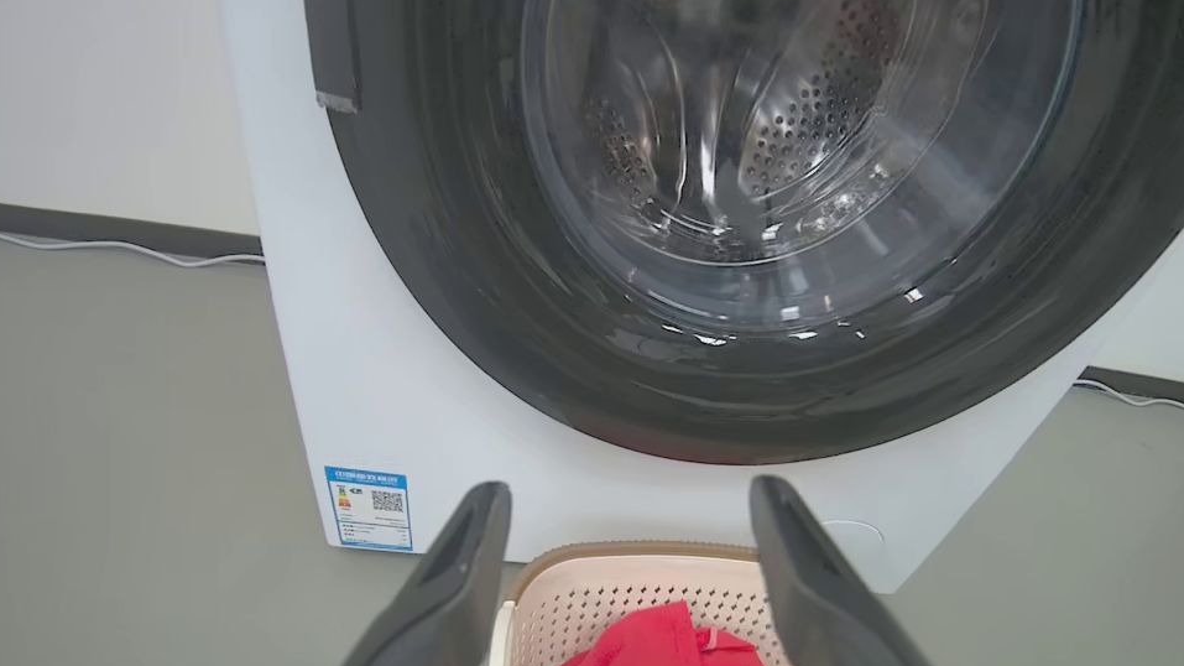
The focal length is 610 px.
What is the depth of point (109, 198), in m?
0.949
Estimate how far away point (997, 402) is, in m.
0.489
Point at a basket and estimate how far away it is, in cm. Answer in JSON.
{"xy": [599, 581], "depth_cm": 51.1}
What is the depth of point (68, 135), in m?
0.876
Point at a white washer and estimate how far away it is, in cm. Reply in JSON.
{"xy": [423, 426], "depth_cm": 49.6}
